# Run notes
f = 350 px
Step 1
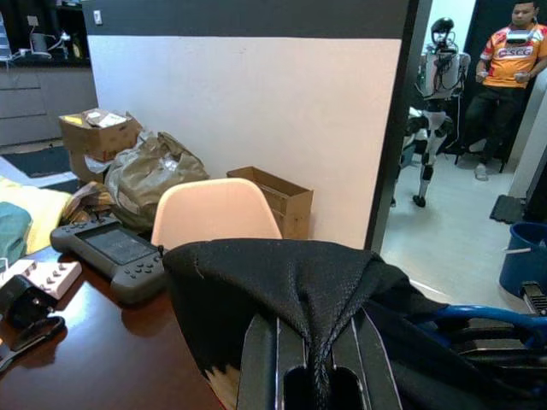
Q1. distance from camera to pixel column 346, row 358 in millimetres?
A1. 71 millimeters, roughly.

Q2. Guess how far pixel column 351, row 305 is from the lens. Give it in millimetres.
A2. Approximately 83 millimeters.

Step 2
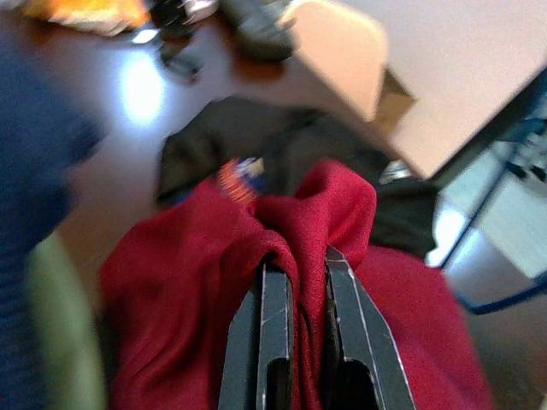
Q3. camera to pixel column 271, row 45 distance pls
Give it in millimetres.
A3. Approximately 479 millimeters.

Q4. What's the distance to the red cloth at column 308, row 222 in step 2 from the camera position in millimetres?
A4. Approximately 93 millimeters.

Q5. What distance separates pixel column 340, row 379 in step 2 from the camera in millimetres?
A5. Around 68 millimeters.

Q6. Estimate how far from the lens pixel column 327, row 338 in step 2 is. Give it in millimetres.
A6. Depth: 75 millimeters.

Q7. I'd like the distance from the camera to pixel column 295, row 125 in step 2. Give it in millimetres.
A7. Close to 341 millimeters.

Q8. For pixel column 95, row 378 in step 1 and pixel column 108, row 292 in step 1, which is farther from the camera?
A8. pixel column 108, row 292 in step 1

